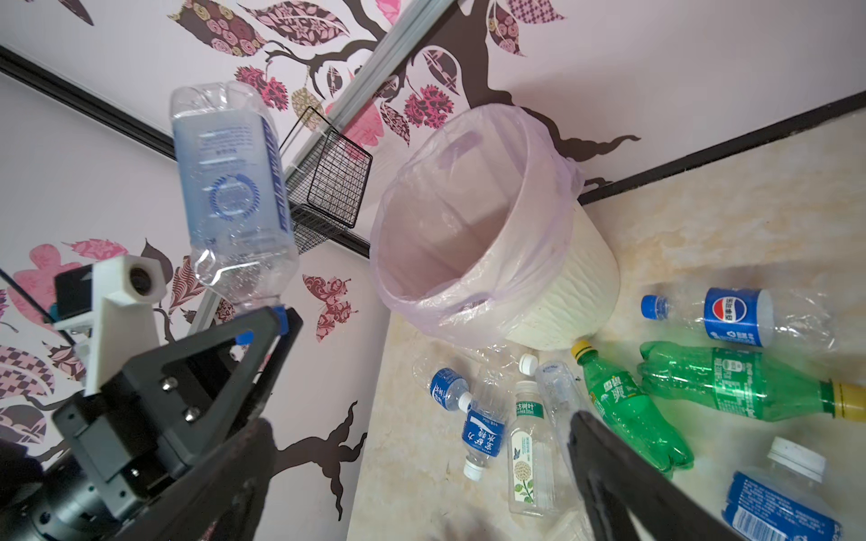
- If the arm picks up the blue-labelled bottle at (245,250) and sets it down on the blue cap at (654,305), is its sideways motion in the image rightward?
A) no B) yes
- B
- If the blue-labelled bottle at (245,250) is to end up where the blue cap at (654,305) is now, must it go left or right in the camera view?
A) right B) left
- A
